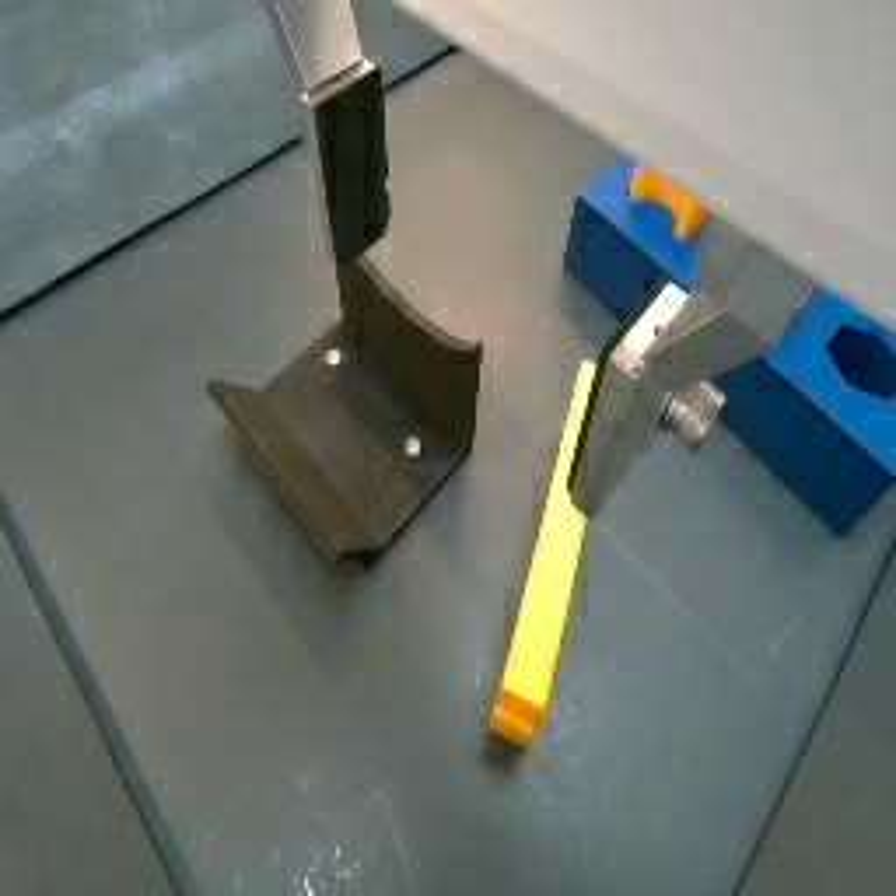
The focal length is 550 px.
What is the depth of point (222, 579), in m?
0.303
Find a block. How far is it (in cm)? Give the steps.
Pixel: (526, 684)
Opposite edges: (537, 549), (578, 559)
Span in the image = √((578 − 537)² + (559 − 549)²) = 42 px
Physical span ≈ 1.9 cm
Distance from the camera = focal length × physical span ÷ span in the image = 550 × 1.9 ÷ 42 = 24.9 cm
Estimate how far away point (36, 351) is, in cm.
37.3
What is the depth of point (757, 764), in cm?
26.5
